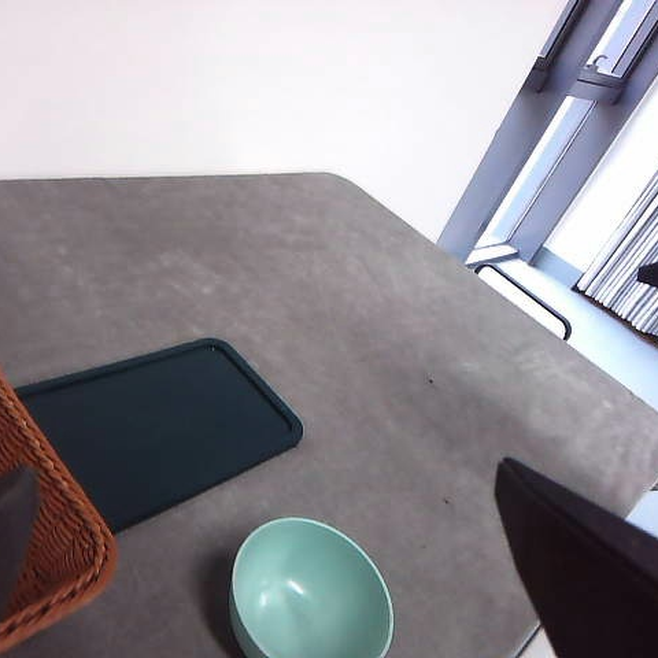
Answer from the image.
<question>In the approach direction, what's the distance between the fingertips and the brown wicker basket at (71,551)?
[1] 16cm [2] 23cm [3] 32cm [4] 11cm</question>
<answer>2</answer>
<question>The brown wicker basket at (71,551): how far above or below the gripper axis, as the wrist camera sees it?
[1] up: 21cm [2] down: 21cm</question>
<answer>2</answer>
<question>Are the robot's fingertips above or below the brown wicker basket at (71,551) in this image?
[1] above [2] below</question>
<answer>1</answer>
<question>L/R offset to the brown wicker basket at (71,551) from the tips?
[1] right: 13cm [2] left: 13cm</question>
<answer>2</answer>
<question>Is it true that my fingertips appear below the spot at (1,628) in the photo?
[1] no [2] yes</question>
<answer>1</answer>
